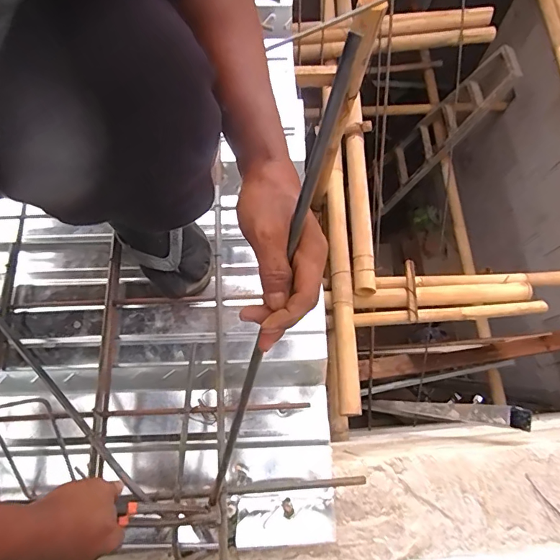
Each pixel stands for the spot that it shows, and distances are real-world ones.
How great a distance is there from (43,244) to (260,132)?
0.529m

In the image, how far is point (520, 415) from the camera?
0.618 m

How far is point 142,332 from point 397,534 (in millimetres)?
443

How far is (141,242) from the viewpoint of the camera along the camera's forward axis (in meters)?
0.591

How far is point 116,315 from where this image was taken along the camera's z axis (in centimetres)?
60.2

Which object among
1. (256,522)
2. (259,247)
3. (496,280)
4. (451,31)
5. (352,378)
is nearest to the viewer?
(259,247)

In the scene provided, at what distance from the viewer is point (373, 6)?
3.383ft

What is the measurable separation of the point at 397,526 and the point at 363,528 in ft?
0.155

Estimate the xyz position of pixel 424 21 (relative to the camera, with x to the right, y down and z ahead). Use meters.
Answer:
(0.806, -1.442, 2.389)

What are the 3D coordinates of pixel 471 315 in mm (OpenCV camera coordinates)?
(786, 147, 1760)

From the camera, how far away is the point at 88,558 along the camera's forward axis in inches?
14.74

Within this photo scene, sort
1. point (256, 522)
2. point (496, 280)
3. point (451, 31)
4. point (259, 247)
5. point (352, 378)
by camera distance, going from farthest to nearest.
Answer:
point (451, 31) → point (496, 280) → point (352, 378) → point (256, 522) → point (259, 247)

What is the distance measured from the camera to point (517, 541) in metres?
0.585

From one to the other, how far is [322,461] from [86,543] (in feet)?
1.078

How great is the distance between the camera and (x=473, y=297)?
185.6 centimetres

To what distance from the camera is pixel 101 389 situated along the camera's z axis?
0.561 meters

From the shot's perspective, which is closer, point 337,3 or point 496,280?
point 496,280

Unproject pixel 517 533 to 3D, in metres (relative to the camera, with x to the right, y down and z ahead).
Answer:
(0.326, 0.348, 0.588)

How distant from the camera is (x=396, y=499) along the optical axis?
23.37 inches

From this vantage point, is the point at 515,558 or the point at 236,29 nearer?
the point at 236,29

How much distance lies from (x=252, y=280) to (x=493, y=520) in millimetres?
500

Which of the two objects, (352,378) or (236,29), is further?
(352,378)

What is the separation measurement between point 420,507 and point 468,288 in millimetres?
1443
